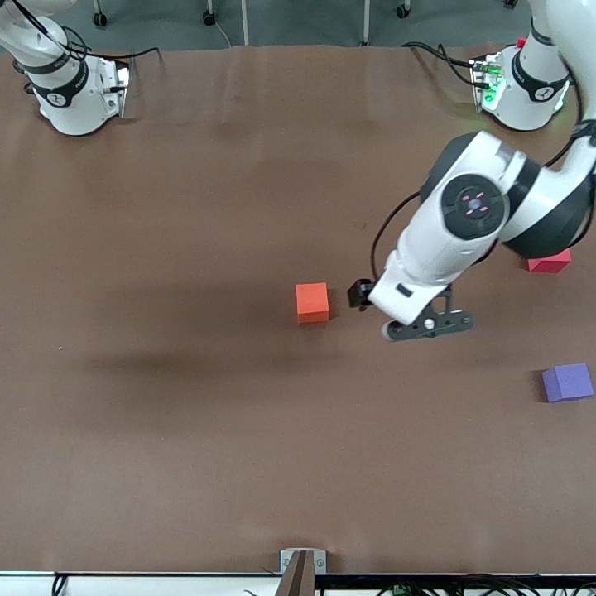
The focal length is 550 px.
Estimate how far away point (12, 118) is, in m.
1.312
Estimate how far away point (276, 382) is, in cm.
107.7
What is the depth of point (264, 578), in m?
0.969
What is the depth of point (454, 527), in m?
0.979
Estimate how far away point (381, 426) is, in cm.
104.4
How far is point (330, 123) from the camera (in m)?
1.285
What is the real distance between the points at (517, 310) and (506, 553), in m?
0.463
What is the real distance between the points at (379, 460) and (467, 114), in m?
0.833
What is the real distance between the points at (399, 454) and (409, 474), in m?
0.039
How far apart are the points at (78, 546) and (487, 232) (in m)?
0.890
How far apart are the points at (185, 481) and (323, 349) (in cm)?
36.1
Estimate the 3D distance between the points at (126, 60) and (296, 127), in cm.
47.5
